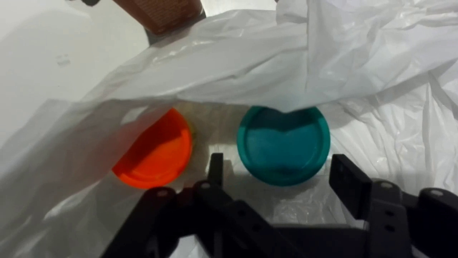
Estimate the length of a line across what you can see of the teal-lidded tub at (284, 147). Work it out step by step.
Real size ~ 5.8 cm
Edges: (237, 145), (329, 147)
Size in pixels = sqrt((329 - 237)**2 + (147 - 145)**2) = 92 px
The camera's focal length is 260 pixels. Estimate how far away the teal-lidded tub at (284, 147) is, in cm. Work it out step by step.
Depth = focal length * real size / size in pixels = 260 * 5.8 / 92 = 16.4 cm
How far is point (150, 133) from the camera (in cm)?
17.9
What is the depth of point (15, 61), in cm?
21.3
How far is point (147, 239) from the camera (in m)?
0.09
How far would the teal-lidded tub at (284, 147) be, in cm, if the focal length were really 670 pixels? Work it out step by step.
Depth = focal length * real size / size in pixels = 670 * 5.8 / 92 = 42.2 cm
